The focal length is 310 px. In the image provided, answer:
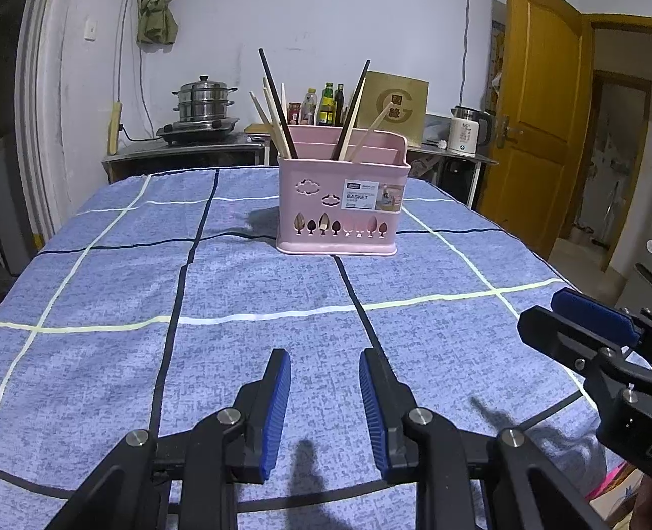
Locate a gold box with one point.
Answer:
(396, 102)

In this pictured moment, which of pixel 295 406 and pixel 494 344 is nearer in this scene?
pixel 295 406

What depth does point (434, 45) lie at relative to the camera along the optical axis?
1.39 meters

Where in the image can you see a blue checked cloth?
(255, 288)

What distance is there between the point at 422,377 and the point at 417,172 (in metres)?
1.57

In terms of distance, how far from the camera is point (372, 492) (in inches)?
5.26

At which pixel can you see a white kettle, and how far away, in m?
[466, 129], 1.233 m

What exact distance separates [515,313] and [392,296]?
0.14 meters

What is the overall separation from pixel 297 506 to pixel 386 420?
101mm

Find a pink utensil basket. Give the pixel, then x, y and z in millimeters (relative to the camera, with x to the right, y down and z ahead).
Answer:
(341, 200), at (17, -71, 334)

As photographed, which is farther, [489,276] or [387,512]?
[489,276]

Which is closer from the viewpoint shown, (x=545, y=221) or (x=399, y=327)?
(x=399, y=327)

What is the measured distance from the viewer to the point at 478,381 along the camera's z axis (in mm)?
206

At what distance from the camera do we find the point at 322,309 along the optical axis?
0.884 feet

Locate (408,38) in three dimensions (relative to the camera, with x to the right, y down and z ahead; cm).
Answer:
(46.2, -129.7, 136.6)

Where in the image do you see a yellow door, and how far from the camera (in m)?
(537, 107), 1.254 m

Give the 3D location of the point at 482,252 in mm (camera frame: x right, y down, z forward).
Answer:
(220, -19, 395)

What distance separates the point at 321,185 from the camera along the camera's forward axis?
0.33 m

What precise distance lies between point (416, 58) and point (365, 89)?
0.64m

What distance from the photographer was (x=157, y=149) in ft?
3.60

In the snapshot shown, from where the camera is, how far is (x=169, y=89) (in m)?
1.35

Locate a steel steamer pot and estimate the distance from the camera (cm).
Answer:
(203, 99), 115.6 cm

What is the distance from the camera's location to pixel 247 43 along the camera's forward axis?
51.47 inches
